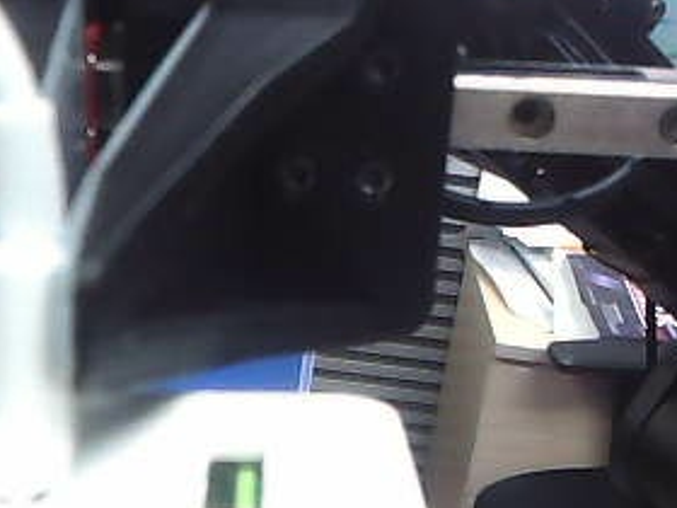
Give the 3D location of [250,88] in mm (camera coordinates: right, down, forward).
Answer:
(-9, -18, 117)

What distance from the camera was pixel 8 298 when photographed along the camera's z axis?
0.085 metres

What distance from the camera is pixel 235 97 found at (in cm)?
11.6

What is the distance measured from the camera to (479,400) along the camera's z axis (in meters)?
1.968

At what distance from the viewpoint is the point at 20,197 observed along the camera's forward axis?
8.8 centimetres

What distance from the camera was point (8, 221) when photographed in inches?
3.48

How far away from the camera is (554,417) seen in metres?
1.937

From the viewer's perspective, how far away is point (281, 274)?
13.8 centimetres

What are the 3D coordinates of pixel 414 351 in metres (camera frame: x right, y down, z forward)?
(0.163, 0.211, 2.397)

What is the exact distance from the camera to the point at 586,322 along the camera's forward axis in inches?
74.50

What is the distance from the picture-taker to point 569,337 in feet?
6.036

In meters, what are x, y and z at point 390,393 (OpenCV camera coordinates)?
(0.112, 0.305, 2.438)
